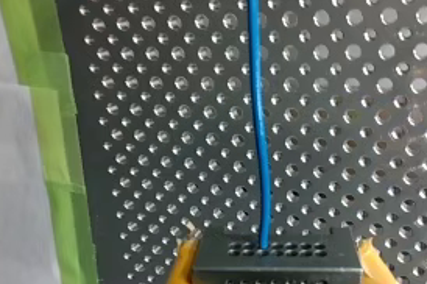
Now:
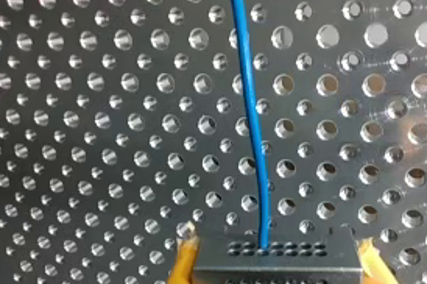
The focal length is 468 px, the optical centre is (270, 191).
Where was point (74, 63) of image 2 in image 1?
[194, 124]
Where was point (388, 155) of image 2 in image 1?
[421, 192]
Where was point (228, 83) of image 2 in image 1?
[309, 142]
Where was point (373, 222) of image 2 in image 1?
[409, 237]
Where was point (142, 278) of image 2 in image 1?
hidden
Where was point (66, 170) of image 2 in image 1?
[179, 198]
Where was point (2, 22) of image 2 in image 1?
[141, 94]
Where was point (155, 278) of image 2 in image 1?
hidden
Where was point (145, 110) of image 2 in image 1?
[246, 157]
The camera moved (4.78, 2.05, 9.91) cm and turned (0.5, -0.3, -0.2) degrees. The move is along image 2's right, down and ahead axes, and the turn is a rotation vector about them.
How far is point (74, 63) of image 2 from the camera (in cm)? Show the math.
Same point in image 1: (194, 124)
Lens distortion: small
Corrected for the turn = (194, 124) rotated by (-0.5, 0.3, 0.2) degrees = (197, 128)
Parallax in x = 197 − 74 = 123 px
Pixels from centre = 197 − 270 = -73 px
Depth = (focal length × move right − pixels from centre × move ahead) ÷ parallax = (468 × 4.78 − (-73) × 9.91) ÷ 123 = (2237.04 − (-723.43)) ÷ 123 = 2960.47 ÷ 123 = 24.1 cm
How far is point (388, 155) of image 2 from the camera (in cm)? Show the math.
Same point in image 1: (421, 192)
Lens distortion: small
Corrected for the turn = (421, 192) rotated by (-0.5, 0.3, 0.2) degrees = (424, 197)
Parallax in y = 197 − 155 = 42 px
Pixels from centre = 197 − 191 = 6 px
Depth = (focal length × move down − pixels from centre × move ahead) ÷ parallax = (468 × 2.05 − 6 × 9.91) ÷ 42 = (959.4 − 59.46) ÷ 42 = 899.94 ÷ 42 = 21.4 cm
